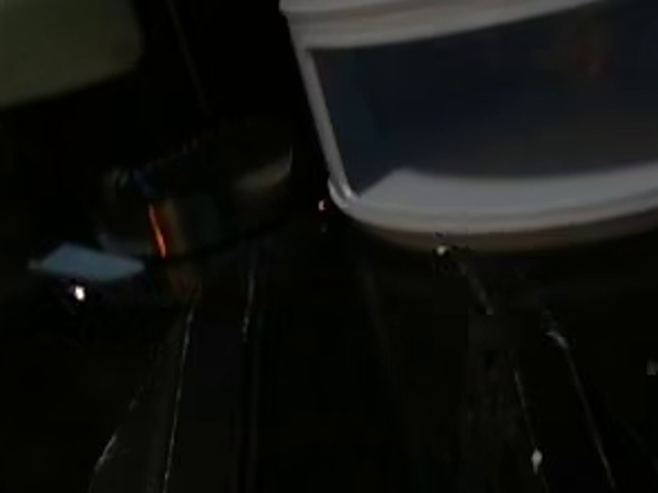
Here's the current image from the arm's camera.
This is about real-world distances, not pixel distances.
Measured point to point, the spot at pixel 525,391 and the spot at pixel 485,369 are 1 cm apart.
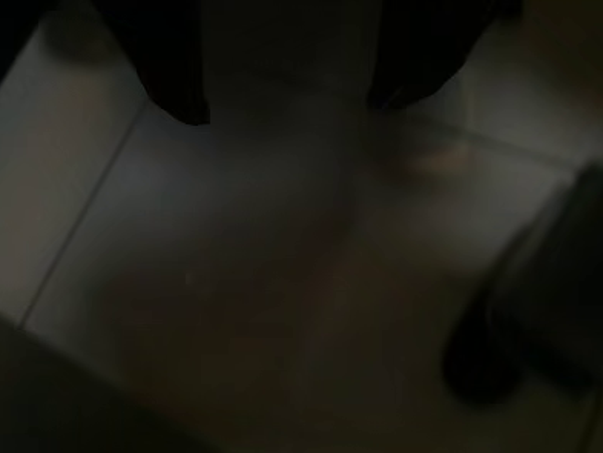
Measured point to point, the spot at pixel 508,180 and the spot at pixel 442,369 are 18 cm apart.
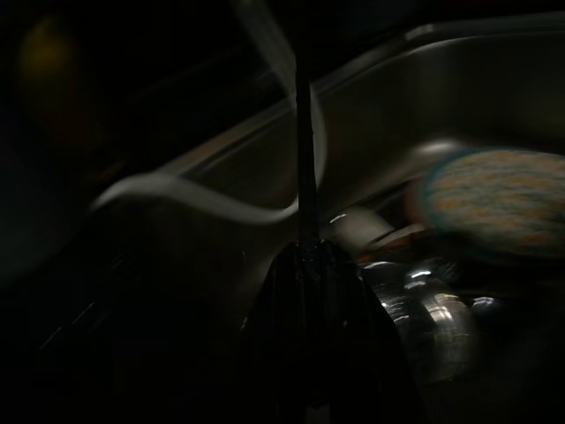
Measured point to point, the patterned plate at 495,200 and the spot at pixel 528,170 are 7 cm apart.
